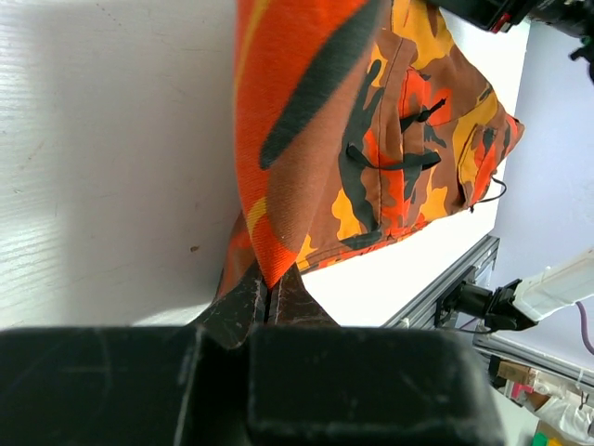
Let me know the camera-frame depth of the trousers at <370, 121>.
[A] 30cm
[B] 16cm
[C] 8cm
A
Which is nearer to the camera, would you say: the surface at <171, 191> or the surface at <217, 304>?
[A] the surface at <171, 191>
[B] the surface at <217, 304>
B
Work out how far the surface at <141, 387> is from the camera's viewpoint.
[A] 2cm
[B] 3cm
B
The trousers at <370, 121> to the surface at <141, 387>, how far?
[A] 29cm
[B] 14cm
A
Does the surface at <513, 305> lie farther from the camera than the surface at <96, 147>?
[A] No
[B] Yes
B
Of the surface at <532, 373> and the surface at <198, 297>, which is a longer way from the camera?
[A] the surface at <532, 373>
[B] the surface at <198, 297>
A
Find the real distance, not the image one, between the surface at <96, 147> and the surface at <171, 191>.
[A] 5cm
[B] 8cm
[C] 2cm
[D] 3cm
A
